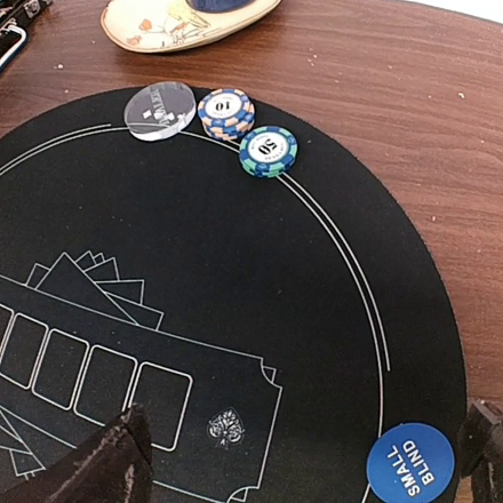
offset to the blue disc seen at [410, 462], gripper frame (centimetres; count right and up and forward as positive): [5.5, -9.7, 4.7]
